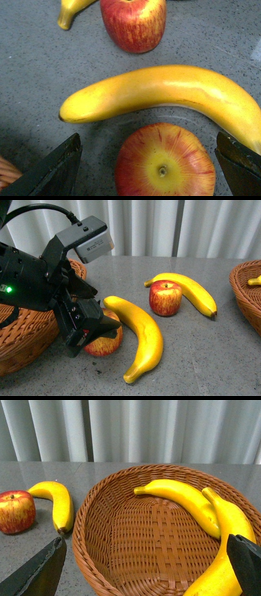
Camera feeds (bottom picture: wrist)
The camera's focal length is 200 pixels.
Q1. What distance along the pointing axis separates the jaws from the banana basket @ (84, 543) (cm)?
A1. The banana basket @ (84, 543): 9.8 cm.

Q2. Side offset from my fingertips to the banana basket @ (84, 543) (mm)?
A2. It comes to 55 mm to the left.

